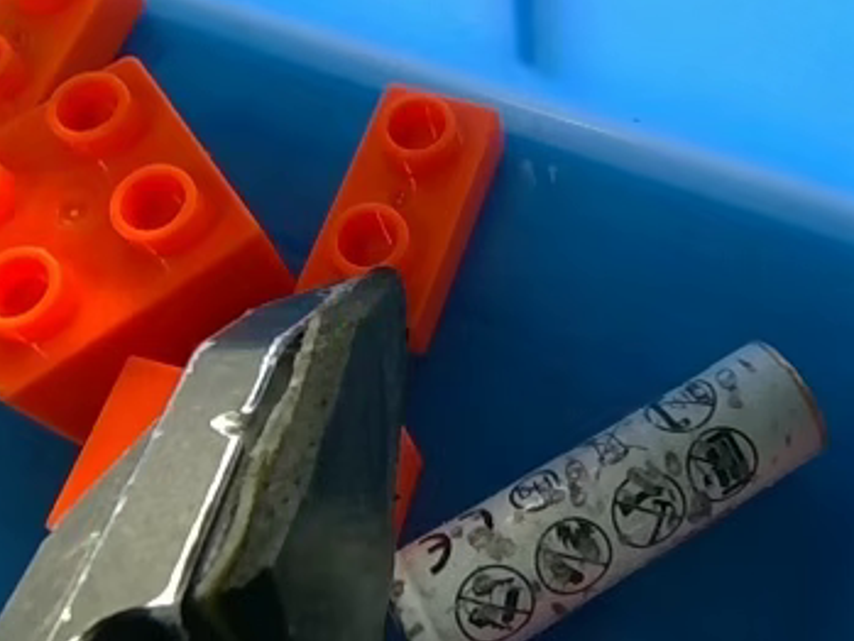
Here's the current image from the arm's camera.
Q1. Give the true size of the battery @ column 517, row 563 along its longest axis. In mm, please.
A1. 47 millimeters

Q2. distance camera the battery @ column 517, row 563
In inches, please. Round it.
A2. 4 inches

